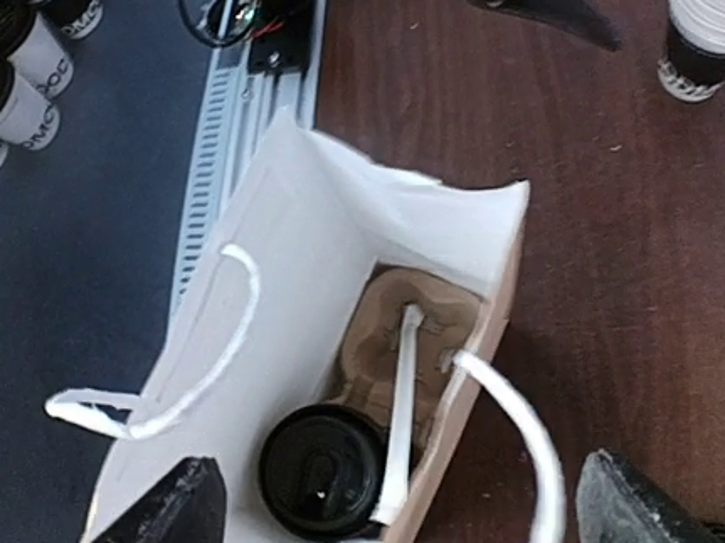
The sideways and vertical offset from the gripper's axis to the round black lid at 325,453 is 4.2cm left and 18.3cm down.
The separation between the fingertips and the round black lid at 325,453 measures 24.7cm.
